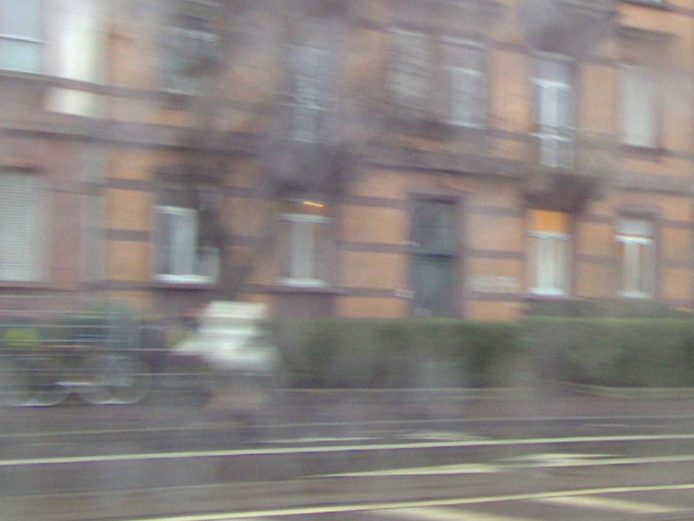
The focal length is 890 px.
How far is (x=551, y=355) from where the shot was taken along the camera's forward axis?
1714 centimetres

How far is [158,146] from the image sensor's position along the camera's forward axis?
59.7 feet

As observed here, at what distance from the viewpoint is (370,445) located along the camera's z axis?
45.7 feet

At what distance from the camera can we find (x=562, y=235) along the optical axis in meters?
21.8

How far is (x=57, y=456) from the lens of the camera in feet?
41.9

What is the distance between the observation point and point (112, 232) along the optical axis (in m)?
17.8

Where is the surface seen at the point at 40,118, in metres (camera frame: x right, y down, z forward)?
(-5.74, -2.55, 17.16)

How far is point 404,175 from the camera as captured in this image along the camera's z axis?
2011 cm

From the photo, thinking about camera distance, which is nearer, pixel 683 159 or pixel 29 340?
pixel 29 340

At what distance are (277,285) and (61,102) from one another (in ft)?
17.8

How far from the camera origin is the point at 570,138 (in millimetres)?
21796

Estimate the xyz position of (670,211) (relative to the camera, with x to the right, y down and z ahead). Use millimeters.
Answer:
(8329, -1213, 22782)

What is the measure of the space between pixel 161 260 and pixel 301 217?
3.18 meters

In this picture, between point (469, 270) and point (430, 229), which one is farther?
point (430, 229)

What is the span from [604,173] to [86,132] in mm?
11594

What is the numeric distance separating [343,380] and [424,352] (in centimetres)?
144

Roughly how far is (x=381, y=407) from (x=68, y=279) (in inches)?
321

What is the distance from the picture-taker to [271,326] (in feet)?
33.5

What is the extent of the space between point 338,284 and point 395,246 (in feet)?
5.16

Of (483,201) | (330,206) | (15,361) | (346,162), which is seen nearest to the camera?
(15,361)

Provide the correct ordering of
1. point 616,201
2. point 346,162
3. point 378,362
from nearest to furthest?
point 378,362 → point 346,162 → point 616,201

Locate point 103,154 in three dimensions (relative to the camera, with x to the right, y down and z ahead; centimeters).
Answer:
(-475, -197, 1779)

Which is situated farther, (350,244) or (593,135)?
(593,135)
